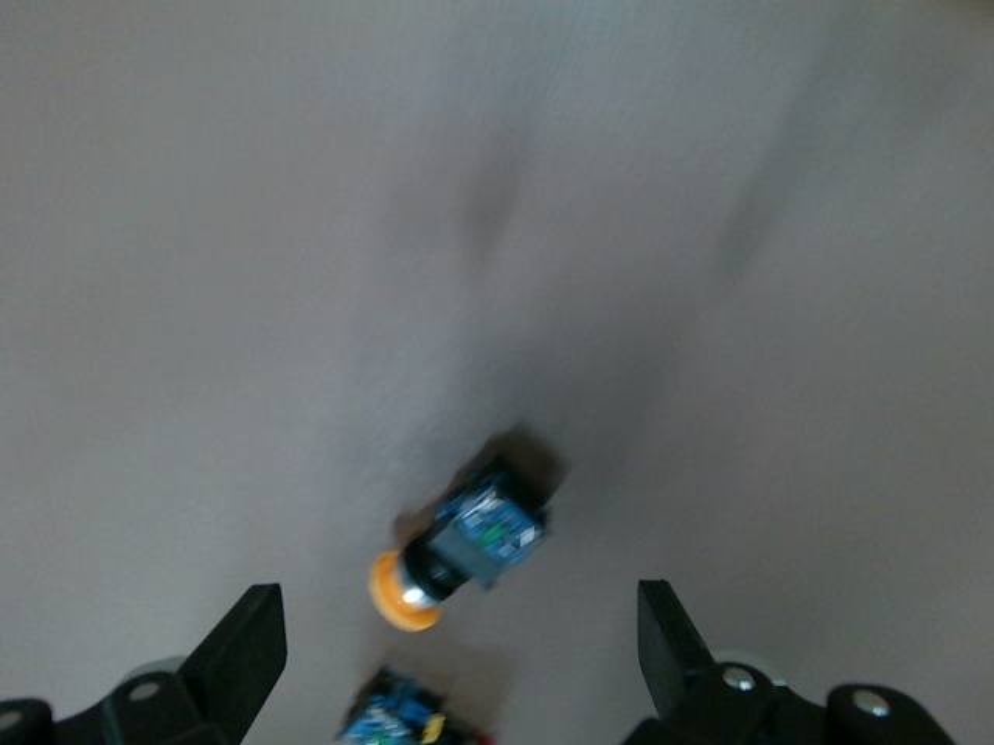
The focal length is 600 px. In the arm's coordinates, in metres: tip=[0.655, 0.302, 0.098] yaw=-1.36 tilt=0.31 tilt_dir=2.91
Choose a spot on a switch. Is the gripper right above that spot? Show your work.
Switch: pixel (390, 717)
Where the gripper would land: (504, 424)
Error right in the image ≈ -0.056 m
Error up in the image ≈ -0.155 m
Image right, in the arm's axes = (cos(yaw), sin(yaw)) = (cos(-1.36), sin(-1.36)) = (0.209, -0.978)
Image up, in the arm's axes = (-sin(yaw), cos(yaw)) = (0.978, 0.209)
Move = error right × image right + error up × image up = -0.056 × (0.209, -0.978) + (-0.155) × (0.978, 0.209) = (-0.163, 0.022) m
Goal = tip + move = (0.655, 0.302) + (-0.163, 0.022) = (0.492, 0.324) m
Distance to move = √((-0.163)² + 0.022²) = 0.164 m
Lined up (within 0.02 m)? 0.164 ≥ 0.02, so no
